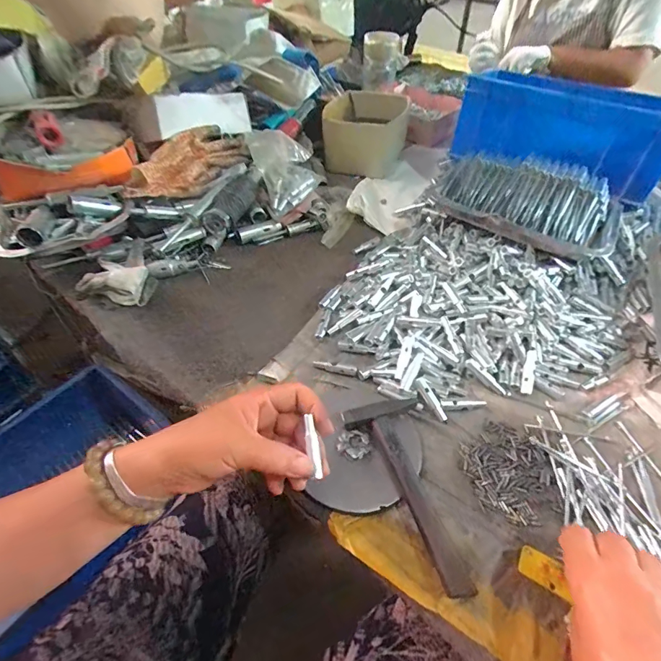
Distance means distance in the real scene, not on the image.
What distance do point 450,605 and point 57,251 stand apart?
60.7cm

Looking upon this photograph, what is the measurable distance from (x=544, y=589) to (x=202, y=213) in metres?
0.571

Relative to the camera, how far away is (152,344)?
48.4cm

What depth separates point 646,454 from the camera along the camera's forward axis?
0.405 meters

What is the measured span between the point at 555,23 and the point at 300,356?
129.4 centimetres

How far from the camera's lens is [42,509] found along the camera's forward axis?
0.326 m

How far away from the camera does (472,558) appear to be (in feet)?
1.083

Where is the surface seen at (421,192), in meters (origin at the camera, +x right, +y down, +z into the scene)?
(0.164, -0.250, 0.730)

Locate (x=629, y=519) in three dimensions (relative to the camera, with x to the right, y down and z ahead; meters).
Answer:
(0.261, 0.165, 0.352)

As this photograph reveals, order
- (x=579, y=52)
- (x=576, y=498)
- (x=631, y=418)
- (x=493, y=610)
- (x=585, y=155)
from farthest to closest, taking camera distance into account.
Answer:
(x=579, y=52) → (x=585, y=155) → (x=631, y=418) → (x=576, y=498) → (x=493, y=610)

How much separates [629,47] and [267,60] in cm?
94.5

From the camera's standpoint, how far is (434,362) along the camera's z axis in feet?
1.491

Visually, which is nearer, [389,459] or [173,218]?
[389,459]

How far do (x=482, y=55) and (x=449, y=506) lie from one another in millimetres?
1187

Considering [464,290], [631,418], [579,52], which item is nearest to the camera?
[631,418]

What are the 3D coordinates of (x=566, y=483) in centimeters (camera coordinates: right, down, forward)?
(22.0, 14.3, 37.6)

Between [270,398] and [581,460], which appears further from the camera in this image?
[581,460]

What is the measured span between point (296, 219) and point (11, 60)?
0.418 meters

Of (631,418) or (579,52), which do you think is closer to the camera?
(631,418)

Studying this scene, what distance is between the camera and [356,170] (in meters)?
0.795

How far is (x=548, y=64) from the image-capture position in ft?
3.472

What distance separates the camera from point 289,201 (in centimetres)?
63.7

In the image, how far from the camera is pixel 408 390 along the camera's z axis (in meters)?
0.432
